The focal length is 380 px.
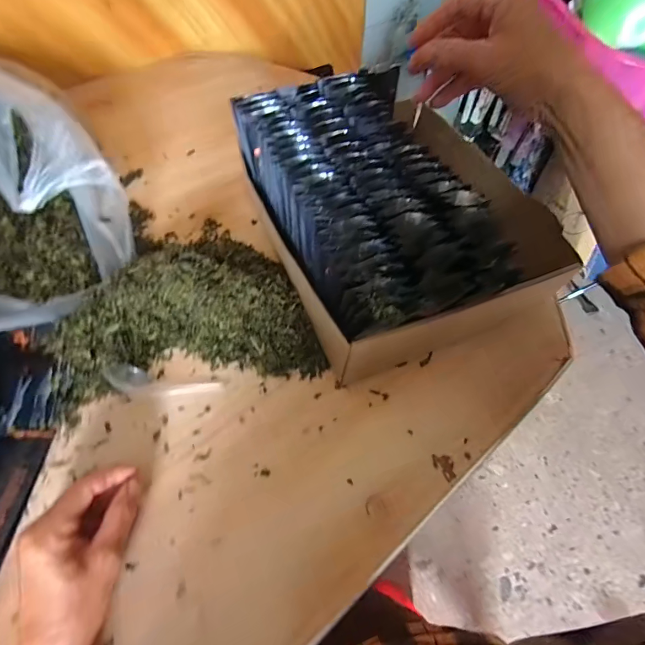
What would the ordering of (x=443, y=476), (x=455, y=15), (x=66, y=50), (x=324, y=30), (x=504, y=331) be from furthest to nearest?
(x=324, y=30)
(x=66, y=50)
(x=504, y=331)
(x=443, y=476)
(x=455, y=15)

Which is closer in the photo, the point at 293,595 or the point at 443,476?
the point at 293,595

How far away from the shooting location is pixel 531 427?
1.11 metres

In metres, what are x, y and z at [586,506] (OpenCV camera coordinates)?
(0.722, 0.503, 1.028)

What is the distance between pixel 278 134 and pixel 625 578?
1.29m

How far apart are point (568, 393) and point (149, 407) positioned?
3.996 ft

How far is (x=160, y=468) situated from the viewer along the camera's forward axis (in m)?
0.34

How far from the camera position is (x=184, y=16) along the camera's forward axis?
695mm

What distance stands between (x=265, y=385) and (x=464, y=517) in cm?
85.9

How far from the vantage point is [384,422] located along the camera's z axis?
36.8 centimetres

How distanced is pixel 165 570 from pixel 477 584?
0.92m

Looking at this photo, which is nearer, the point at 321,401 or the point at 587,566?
the point at 321,401

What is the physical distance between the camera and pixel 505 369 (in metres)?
0.41

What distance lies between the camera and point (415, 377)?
39.2 centimetres

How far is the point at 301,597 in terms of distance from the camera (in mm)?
298

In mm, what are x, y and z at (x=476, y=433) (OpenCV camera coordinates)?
(150, 108, 367)

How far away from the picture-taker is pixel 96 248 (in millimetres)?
427

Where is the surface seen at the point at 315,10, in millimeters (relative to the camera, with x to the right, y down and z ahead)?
(-17, -691, 833)

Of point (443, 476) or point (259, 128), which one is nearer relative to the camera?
point (443, 476)

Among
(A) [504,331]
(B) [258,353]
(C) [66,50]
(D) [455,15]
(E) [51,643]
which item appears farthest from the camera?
(C) [66,50]

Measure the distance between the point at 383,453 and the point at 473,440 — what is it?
0.09 meters

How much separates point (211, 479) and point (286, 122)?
0.37 metres

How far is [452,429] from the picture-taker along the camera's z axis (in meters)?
0.37
